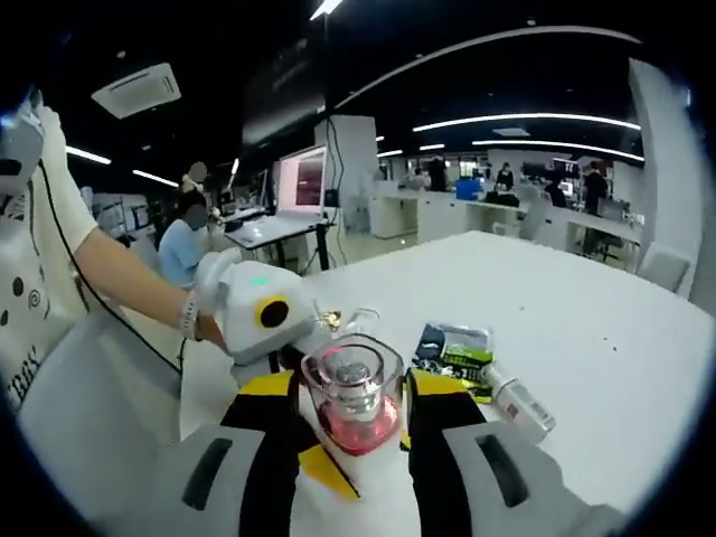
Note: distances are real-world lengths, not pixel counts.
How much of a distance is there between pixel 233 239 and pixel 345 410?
2.319 ft

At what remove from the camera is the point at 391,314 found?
43.7 cm

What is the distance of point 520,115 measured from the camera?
293.0 cm

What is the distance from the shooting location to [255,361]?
17.0 centimetres

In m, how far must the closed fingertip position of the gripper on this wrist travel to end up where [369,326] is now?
0.248

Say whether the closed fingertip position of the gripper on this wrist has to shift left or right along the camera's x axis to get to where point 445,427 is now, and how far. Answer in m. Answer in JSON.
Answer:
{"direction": "right", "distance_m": 0.018}

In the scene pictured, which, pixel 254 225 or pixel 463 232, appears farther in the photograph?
pixel 463 232

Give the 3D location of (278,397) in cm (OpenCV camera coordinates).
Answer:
(-2.9, 5.0, 7.9)

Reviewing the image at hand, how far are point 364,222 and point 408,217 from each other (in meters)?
0.834

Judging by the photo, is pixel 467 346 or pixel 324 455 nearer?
pixel 324 455

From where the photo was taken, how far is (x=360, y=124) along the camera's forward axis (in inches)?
165.15

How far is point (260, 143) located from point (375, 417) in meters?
0.932

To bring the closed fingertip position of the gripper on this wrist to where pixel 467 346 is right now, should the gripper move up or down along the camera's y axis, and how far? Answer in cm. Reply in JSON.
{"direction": "down", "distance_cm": 6.2}

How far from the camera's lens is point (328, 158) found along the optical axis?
663 mm

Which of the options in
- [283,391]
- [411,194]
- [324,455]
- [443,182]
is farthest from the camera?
[443,182]

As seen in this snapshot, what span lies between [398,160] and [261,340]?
5.425 meters

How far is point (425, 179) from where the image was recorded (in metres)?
3.874

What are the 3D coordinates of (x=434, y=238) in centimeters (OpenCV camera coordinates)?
(98.5, -37.1, 276.3)

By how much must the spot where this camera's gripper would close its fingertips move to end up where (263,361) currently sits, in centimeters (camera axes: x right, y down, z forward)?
(-8.4, 2.0, 4.4)

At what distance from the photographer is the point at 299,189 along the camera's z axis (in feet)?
2.560

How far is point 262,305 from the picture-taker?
14.9 cm

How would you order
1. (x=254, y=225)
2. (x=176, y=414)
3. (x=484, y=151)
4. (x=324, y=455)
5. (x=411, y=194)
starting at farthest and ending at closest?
(x=484, y=151), (x=411, y=194), (x=254, y=225), (x=176, y=414), (x=324, y=455)

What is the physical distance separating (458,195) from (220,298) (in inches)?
108.75

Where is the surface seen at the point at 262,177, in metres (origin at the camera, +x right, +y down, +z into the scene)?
(-0.565, -0.569, 1.313)

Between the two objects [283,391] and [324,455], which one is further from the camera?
[324,455]

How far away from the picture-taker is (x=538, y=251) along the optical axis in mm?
702

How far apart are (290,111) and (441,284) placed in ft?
2.102
